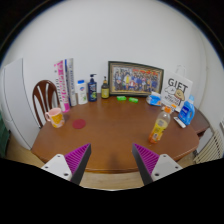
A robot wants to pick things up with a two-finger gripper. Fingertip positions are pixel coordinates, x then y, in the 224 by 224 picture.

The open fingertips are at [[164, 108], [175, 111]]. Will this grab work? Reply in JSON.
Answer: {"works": false, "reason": "misses"}

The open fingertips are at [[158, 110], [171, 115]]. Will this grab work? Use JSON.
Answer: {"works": true}

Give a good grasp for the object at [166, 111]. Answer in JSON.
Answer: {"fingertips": [[158, 112], [171, 114]]}

